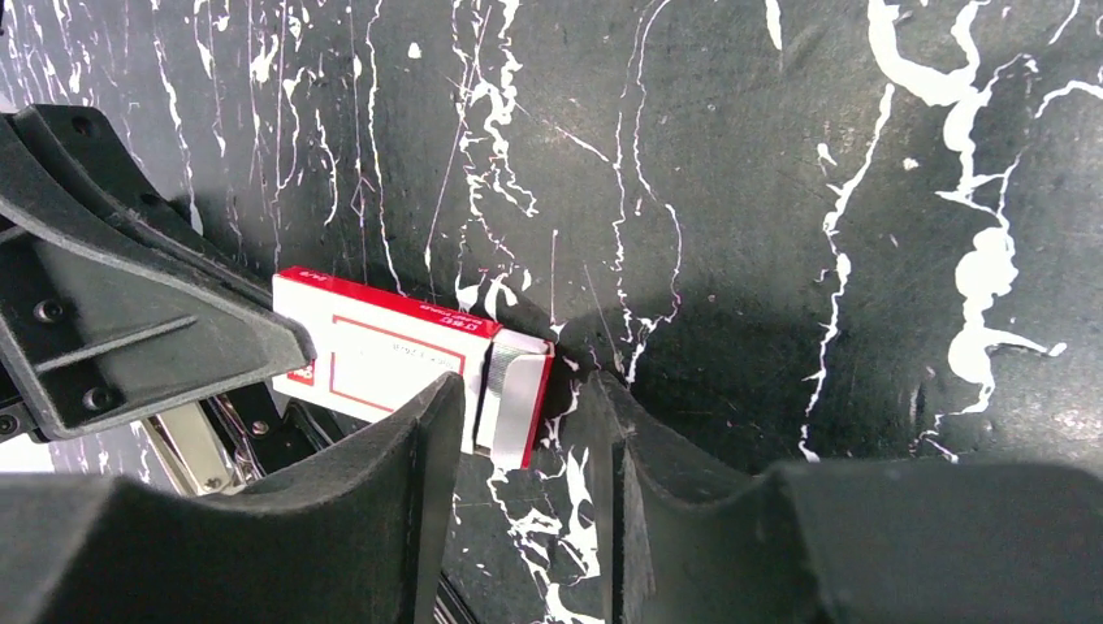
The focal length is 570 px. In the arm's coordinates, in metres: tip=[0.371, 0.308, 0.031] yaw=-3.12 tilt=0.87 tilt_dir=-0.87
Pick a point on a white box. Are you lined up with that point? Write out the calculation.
White box: pixel (392, 338)
Spot straight below the gripper: (533, 379)
Offset right in the image ≈ -0.039 m
Offset up in the image ≈ 0.009 m
Image right, in the arm's axes = (cos(yaw), sin(yaw)) = (cos(-3.12), sin(-3.12)) = (-1.000, -0.022)
Image up, in the arm's axes = (-sin(yaw), cos(yaw)) = (0.022, -1.000)
Move = offset right * image right + offset up * image up = -0.039 * (-1.000, -0.022) + 0.009 * (0.022, -1.000) = (0.039, -0.008) m
New position = tip + move = (0.371, 0.308) + (0.039, -0.008) = (0.410, 0.300) m
Distance to move = sqrt(0.039^2 + (-0.008)^2) = 0.040 m
Lined up (within 0.02 m)? 0.040 >= 0.02, so no
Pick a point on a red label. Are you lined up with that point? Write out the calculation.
Red label: pixel (431, 312)
Spot straight below the gripper: (533, 379)
Offset right in the image ≈ -0.032 m
Offset up in the image ≈ 0.016 m
Image right, in the arm's axes = (cos(yaw), sin(yaw)) = (cos(-3.12), sin(-3.12)) = (-1.000, -0.022)
Image up, in the arm's axes = (-sin(yaw), cos(yaw)) = (0.022, -1.000)
Move = offset right * image right + offset up * image up = -0.032 * (-1.000, -0.022) + 0.016 * (0.022, -1.000) = (0.032, -0.015) m
New position = tip + move = (0.371, 0.308) + (0.032, -0.015) = (0.403, 0.293) m
Distance to move = sqrt(0.032^2 + (-0.015)^2) = 0.035 m
Lined up (within 0.02 m)? 0.035 >= 0.02, so no
